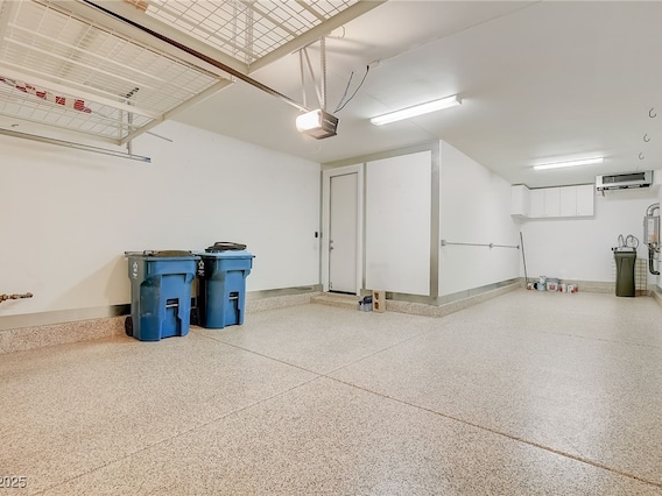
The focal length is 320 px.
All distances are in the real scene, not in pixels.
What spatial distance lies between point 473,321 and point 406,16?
3609mm

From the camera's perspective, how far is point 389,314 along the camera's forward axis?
15.5ft

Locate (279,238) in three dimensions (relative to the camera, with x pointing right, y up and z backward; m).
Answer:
(-0.85, 0.16, -5.26)

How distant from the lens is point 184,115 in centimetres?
388

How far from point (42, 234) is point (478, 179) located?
6.31 metres

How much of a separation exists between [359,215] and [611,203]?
6.47 meters

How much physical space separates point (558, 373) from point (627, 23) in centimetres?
254

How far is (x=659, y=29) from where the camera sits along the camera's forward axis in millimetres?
2261

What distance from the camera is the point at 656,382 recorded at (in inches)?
89.3

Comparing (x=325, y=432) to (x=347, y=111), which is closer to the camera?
(x=325, y=432)

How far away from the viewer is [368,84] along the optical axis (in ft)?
10.1

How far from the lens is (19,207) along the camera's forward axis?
2.91m

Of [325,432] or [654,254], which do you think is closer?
[325,432]

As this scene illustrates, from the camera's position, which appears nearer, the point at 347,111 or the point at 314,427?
the point at 314,427

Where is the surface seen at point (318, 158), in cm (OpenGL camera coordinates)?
(-22, 159, -575)

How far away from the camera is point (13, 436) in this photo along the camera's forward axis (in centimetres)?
153

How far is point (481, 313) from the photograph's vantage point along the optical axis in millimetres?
4883

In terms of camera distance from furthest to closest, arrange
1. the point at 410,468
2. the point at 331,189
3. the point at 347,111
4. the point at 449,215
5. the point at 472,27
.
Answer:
the point at 331,189 > the point at 449,215 > the point at 347,111 > the point at 472,27 > the point at 410,468

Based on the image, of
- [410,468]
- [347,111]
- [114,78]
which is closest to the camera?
[410,468]

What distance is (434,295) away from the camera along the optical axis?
464cm

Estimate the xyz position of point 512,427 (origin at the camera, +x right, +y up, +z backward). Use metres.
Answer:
(0.94, -0.93, -1.66)

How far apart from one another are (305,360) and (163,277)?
1.73 metres

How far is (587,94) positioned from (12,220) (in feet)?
18.4
